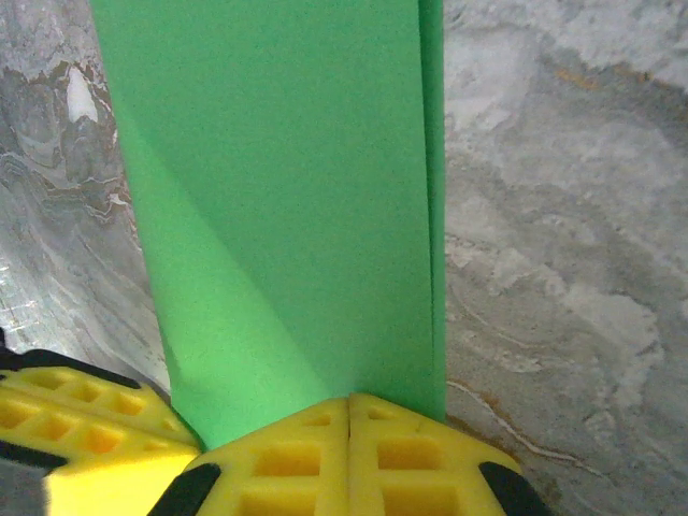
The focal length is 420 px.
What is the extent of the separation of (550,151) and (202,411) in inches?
4.90

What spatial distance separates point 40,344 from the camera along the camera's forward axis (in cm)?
22.6

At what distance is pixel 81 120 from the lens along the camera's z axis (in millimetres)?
145

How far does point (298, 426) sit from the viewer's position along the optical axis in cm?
7.6

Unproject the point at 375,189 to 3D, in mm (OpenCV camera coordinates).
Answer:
(6, -13, 79)

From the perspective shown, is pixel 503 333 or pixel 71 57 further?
pixel 71 57

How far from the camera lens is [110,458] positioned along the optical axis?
107mm

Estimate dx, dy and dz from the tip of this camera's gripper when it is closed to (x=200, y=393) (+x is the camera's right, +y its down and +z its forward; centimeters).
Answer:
(-4.7, 0.8, 4.0)

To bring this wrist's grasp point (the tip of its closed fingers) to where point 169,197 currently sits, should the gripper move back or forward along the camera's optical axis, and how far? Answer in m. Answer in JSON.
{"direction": "forward", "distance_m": 0.026}

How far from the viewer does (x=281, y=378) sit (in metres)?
0.107

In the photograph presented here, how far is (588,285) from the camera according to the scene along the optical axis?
0.062m

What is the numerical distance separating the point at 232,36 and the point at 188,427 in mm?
122

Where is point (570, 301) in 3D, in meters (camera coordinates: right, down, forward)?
(0.034, 0.007, 0.064)

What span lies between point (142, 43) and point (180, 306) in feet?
0.245

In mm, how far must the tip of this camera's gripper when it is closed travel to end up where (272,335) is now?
28

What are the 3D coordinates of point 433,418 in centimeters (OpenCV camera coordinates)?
(1.7, 3.2, 8.3)

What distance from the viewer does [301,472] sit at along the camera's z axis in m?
0.073

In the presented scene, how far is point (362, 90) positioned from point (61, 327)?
0.649 ft

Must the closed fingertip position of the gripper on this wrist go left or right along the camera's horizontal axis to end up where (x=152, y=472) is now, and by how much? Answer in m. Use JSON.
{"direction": "left", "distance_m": 0.054}

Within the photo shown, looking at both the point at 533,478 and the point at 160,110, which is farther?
the point at 160,110

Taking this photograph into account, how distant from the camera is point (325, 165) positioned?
0.275ft

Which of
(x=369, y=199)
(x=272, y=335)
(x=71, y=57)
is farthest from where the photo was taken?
(x=71, y=57)

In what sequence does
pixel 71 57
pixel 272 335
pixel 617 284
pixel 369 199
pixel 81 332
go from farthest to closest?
pixel 81 332, pixel 71 57, pixel 272 335, pixel 369 199, pixel 617 284

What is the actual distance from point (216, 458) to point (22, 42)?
0.180 m

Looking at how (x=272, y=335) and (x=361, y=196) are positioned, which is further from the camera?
(x=272, y=335)

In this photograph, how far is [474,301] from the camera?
7.3 centimetres
